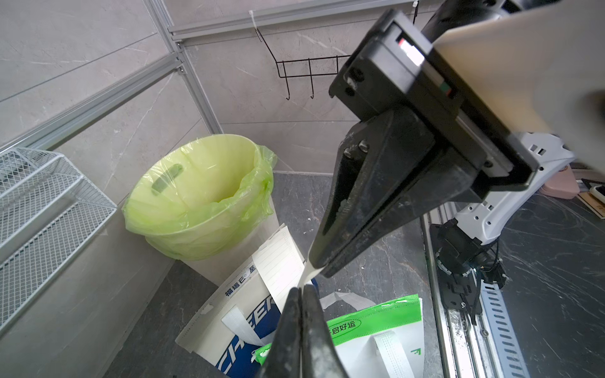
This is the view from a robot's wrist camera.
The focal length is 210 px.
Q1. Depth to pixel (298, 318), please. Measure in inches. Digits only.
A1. 3.1

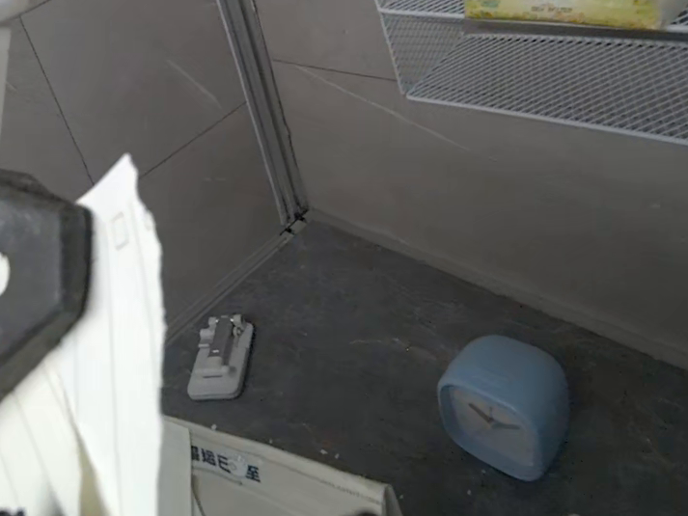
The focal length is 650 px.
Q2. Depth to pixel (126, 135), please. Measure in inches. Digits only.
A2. 31.1

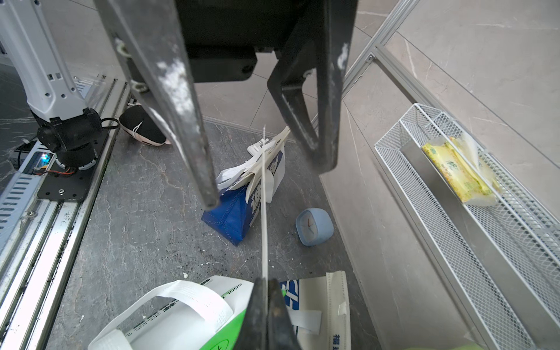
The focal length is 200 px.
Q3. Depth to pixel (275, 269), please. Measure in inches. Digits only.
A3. 20.2

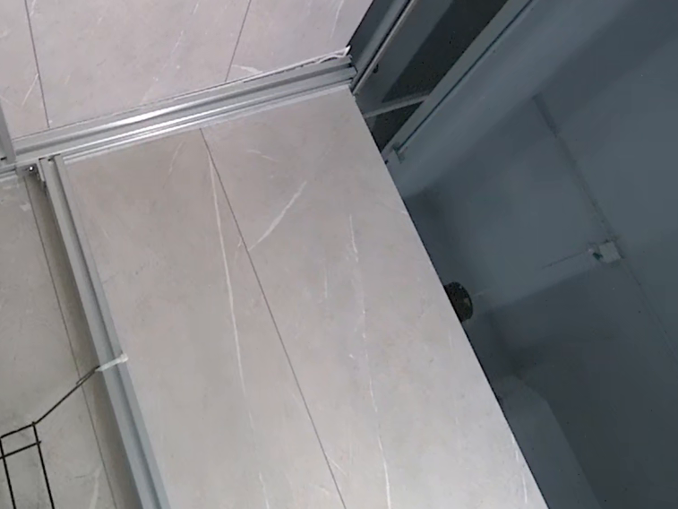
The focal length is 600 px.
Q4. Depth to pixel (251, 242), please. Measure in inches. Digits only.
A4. 32.2

